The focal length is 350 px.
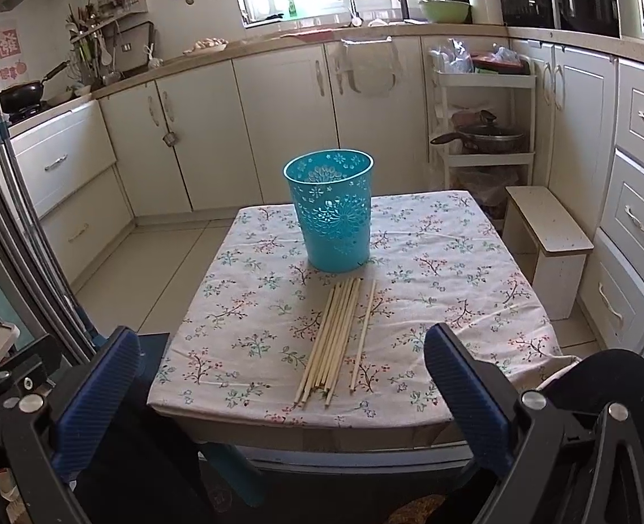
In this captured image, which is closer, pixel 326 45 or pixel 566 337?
pixel 566 337

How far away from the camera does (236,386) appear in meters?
0.381

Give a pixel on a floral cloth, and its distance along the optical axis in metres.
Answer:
(451, 282), 0.487 metres

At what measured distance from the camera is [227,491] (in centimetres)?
63.0

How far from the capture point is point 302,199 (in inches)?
18.65

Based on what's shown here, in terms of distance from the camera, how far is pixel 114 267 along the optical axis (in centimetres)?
141.7

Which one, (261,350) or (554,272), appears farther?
(554,272)

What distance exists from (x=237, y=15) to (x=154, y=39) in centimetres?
52.0

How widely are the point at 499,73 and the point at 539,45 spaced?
197 millimetres

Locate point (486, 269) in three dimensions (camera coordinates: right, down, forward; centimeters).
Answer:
(25.3, 1.6, 49.2)

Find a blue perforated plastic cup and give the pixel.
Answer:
(331, 209)

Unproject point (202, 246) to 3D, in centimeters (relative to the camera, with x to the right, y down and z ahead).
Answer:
(-52.8, -6.4, 148.4)

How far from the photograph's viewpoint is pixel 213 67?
3.920ft

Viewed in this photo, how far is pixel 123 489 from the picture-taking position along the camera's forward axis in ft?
0.900

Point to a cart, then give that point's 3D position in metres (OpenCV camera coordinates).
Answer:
[486, 160], at (0.579, -0.336, 1.074)

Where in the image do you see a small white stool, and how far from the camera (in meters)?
(550,238), 0.792 meters

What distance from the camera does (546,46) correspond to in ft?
2.532

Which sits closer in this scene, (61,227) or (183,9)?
(61,227)

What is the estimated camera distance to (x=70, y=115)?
1.092 metres

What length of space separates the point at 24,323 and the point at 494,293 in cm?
80.5

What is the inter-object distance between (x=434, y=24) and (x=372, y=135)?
52.6 centimetres
